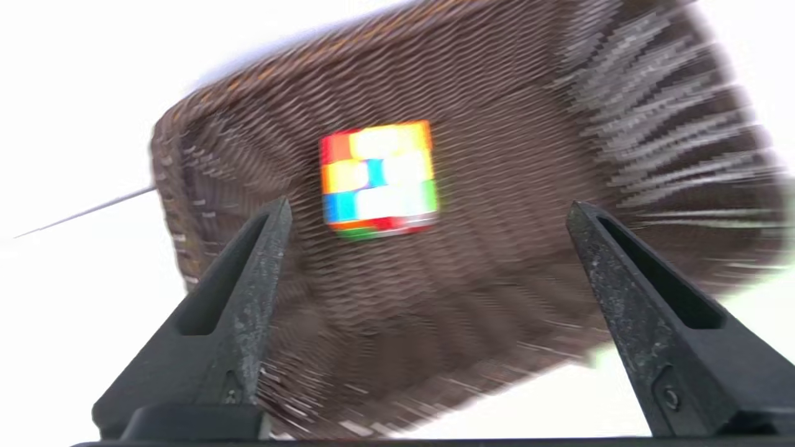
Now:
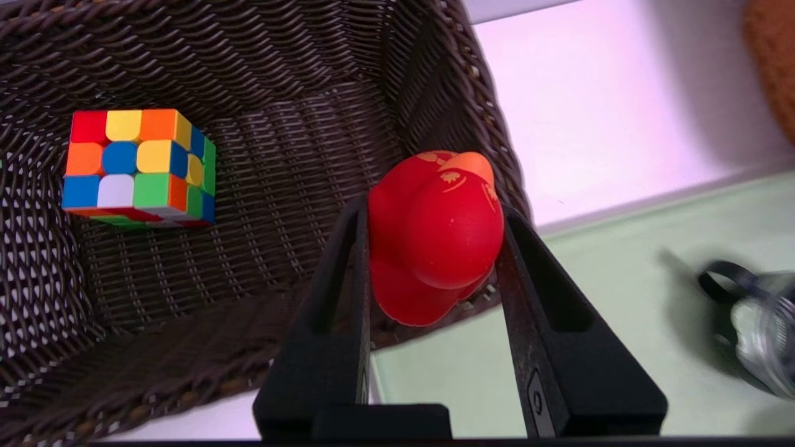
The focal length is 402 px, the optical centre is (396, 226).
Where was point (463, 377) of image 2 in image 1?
hidden
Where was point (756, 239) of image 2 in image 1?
out of view
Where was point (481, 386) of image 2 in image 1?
hidden
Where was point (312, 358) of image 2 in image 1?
on the gripper
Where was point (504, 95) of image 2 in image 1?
hidden
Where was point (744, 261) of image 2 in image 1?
out of view
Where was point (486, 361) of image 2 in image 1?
hidden
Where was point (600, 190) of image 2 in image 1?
hidden
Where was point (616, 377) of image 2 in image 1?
on the gripper
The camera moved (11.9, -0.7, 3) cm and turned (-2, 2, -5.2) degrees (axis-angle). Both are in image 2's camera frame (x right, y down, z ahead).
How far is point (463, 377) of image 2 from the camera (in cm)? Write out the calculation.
Same point in image 1: hidden, so can't triangulate
Estimated depth ~ 26.1 cm
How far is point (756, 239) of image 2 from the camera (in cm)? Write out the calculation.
Same point in image 1: out of view, so can't triangulate
Estimated depth ~ 27.5 cm
